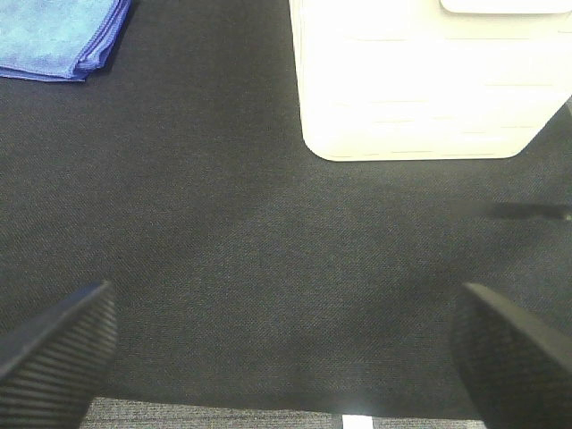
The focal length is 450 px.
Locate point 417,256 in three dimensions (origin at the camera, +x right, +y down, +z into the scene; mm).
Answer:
(106, 46, 362)

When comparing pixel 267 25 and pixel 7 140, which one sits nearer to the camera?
pixel 7 140

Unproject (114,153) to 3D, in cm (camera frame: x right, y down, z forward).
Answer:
(-15.8, -4.2, 41.3)

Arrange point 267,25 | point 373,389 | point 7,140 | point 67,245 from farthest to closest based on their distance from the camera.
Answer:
point 267,25 → point 7,140 → point 67,245 → point 373,389

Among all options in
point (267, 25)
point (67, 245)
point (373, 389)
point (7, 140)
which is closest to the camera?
point (373, 389)

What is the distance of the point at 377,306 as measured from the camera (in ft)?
1.112

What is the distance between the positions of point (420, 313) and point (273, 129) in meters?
0.214

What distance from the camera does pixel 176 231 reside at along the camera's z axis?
370 millimetres

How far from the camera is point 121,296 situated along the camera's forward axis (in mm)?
338

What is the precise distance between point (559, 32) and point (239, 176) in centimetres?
26.0

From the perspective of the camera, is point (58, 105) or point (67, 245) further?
point (58, 105)

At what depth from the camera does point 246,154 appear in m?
0.416

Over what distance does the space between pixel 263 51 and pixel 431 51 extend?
242 millimetres

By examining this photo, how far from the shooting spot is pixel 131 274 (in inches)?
13.70

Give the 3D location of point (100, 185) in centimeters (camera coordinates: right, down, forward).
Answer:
(-16.2, -1.2, 39.3)

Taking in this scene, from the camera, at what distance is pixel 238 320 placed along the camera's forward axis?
1.084 feet

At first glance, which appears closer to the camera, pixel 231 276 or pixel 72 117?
pixel 231 276

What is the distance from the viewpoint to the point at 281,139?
0.427 meters

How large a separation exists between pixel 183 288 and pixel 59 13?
1.177 ft

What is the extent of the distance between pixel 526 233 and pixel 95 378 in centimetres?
36.8

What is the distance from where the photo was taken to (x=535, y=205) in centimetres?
39.1

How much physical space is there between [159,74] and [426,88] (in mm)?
280

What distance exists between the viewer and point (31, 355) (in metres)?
0.078
